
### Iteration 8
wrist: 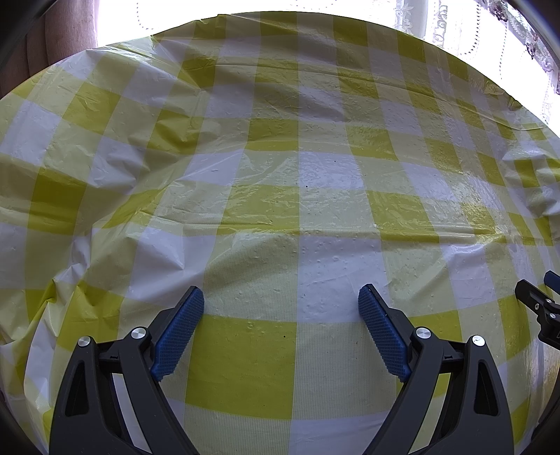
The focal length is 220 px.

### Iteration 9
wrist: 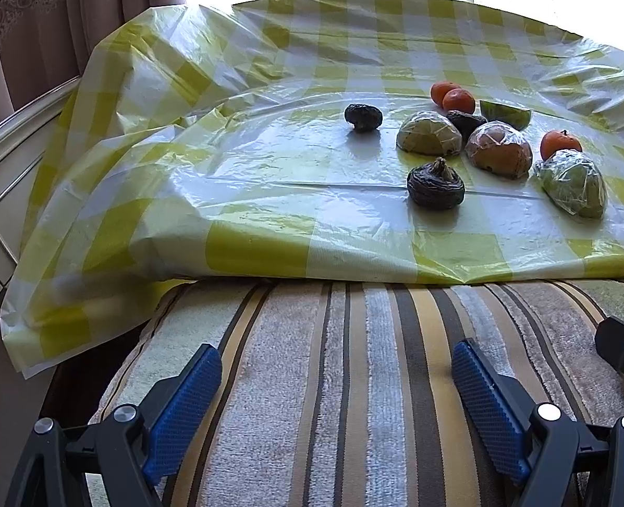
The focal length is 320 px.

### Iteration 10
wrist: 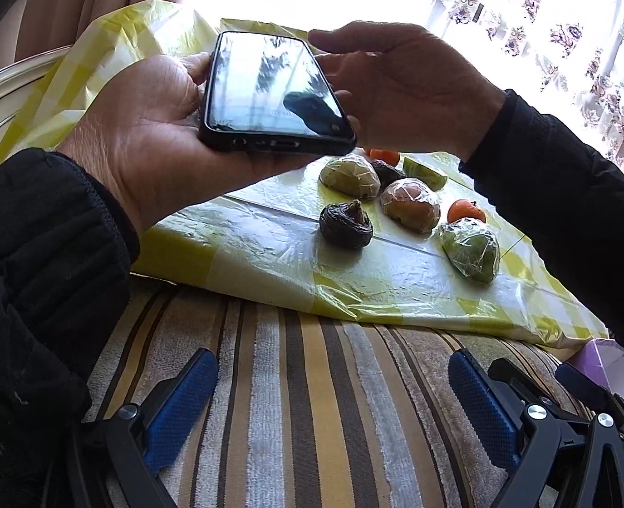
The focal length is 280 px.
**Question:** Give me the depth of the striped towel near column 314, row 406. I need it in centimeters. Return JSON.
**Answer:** {"answer_cm": 10.5}

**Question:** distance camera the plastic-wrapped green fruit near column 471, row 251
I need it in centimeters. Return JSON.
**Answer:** {"answer_cm": 21.3}

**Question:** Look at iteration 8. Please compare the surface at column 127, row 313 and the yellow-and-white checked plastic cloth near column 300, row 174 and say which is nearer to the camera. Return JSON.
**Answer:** {"answer": "surface at column 127, row 313"}

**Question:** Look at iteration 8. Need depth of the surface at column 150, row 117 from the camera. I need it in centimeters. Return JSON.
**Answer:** {"answer_cm": 18.7}

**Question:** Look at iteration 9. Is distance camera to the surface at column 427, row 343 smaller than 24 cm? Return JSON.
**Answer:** {"answer": true}

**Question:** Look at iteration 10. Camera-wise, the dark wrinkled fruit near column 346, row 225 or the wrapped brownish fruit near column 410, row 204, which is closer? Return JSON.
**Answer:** {"answer": "dark wrinkled fruit"}

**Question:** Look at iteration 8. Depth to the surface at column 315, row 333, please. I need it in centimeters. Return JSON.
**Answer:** {"answer_cm": 10.8}

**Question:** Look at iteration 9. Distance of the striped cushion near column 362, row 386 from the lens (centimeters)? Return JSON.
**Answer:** {"answer_cm": 11.1}

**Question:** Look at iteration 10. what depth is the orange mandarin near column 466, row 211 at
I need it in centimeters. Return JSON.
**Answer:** {"answer_cm": 25.7}

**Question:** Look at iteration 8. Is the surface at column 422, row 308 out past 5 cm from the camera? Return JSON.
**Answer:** {"answer": true}

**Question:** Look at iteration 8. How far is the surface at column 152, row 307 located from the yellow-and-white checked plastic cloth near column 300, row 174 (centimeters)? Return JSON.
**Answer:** {"answer_cm": 15.7}

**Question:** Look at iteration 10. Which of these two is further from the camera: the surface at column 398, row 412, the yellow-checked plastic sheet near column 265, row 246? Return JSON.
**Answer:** {"answer": "yellow-checked plastic sheet near column 265, row 246"}

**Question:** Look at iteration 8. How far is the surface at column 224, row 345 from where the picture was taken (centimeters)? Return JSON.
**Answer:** {"answer_cm": 10.3}

